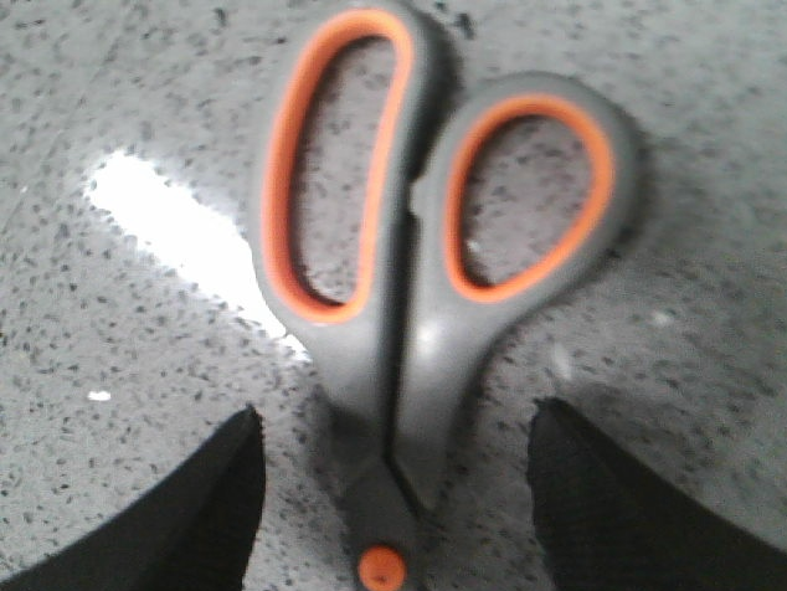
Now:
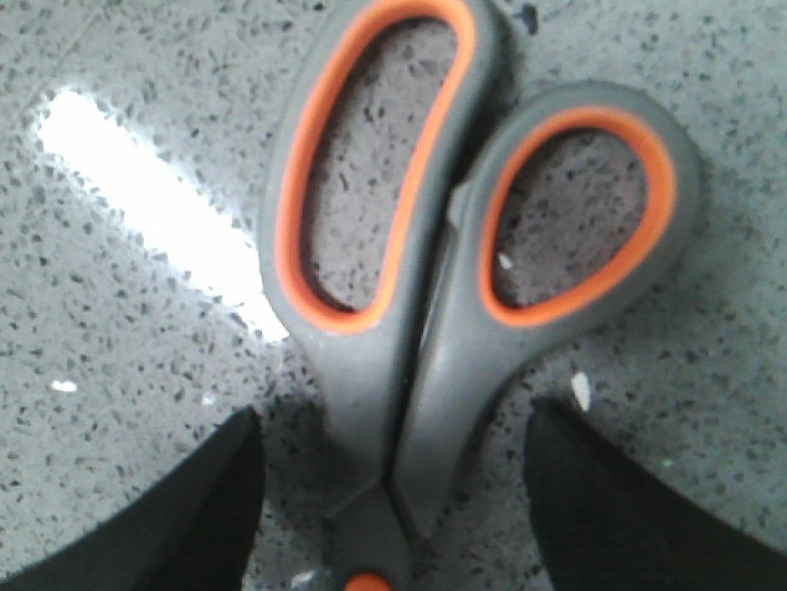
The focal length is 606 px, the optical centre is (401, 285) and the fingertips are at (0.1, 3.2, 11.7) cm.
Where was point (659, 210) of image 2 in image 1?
[601, 182]
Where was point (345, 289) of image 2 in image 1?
[334, 286]
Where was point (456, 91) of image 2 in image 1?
[402, 96]
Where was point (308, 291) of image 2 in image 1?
[299, 290]
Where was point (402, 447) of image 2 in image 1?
[397, 424]
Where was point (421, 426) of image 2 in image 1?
[412, 403]
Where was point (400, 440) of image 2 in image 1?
[394, 418]
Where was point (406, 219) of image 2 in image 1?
[373, 214]
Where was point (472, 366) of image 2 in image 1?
[450, 344]
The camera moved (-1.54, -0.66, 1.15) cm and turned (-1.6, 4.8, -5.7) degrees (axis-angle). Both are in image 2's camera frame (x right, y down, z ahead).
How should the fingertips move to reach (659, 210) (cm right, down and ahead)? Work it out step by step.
In image 1: (601, 182)
Lens distortion: small
Corrected for the turn = (601, 182) rotated by (1.6, -4.8, 5.7) degrees = (557, 185)
Shift in x = 557 − 659 = -102 px
Pixels from centre = 557 − 401 = 156 px
Depth = (focal length × move right − pixels from centre × move ahead) ÷ shift = (606 × (-1.54) − 156 × 1.15) ÷ (-102) = (-933.24 − 179.4) ÷ (-102) = -1112.64 ÷ (-102) = 10.9 cm
Right of the camera = (x − centre x) × depth ÷ focal length = (659 − 401) × 10.9 ÷ 606 = 4.6 cm
Down from the camera = (y − centre y) × depth ÷ focal length = (210 − 285) × 10.9 ÷ 606 = -1.3 cm
From the fingertips = (right, down, depth) − fingertips = (4.6, -1.3, 10.9) − (0.1, 3.2, 11.7) = (4.5, -4.5, -0.8) cm
Between the fingers? no
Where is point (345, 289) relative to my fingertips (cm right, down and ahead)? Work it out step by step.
In image 1: (334, 286)
Lens distortion: small
Corrected for the turn = (334, 286) rotated by (1.6, -4.8, 5.7) degrees = (283, 260)
Shift in x = 283 − 345 = -62 px
Pixels from centre = 283 − 401 = -118 px
Depth = (focal length × move right − pixels from centre × move ahead) ÷ shift = (606 × (-1.54) − (-118) × 1.15) ÷ (-62) = (-933.24 − (-135.7)) ÷ (-62) = -797.54 ÷ (-62) = 12.9 cm
Right of the camera = (x − centre x) × depth ÷ focal length = (345 − 401) × 12.9 ÷ 606 = -1.2 cm
Down from the camera = (y − centre y) × depth ÷ focal length = (289 − 285) × 12.9 ÷ 606 = 0.1 cm
From the fingertips = (right, down, depth) − fingertips = (-1.2, 0.1, 12.9) − (0.1, 3.2, 11.7) = (-1.3, -3.1, 1.2) cm
Between the fingers? no
